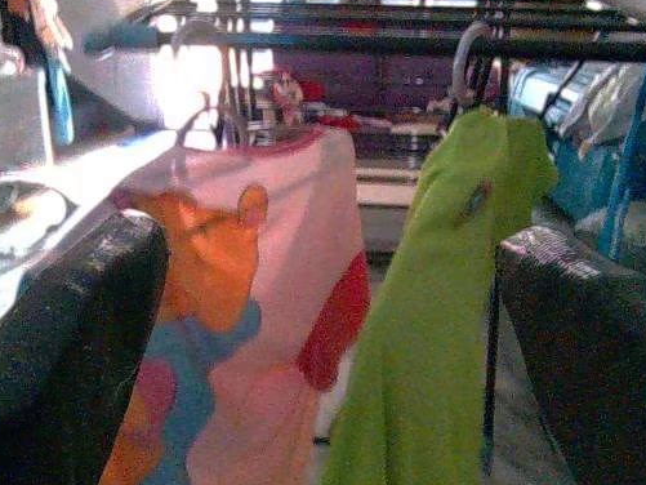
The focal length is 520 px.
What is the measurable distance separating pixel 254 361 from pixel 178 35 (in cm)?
32.1

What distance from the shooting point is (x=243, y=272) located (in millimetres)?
491

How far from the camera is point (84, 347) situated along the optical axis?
0.217 ft

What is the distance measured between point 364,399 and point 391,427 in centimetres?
4.4

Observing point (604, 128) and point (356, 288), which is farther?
point (604, 128)

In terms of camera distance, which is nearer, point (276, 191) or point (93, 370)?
point (93, 370)

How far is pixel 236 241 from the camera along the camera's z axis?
1.572 ft

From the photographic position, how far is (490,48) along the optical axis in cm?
41.3

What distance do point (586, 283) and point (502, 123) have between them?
0.409 metres

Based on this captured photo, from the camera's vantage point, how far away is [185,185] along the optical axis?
1.401 ft

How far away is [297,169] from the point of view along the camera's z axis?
1.689 ft

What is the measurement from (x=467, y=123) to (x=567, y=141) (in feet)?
2.226

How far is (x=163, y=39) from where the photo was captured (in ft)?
1.372

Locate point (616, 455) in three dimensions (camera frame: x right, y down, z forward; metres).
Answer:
(0.040, 0.029, 0.075)

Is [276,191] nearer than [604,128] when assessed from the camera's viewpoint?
Yes

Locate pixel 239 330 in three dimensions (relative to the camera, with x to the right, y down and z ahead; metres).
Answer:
(-0.081, 0.085, 0.505)

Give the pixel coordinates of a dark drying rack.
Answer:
(391, 39)

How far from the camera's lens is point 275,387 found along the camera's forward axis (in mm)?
573
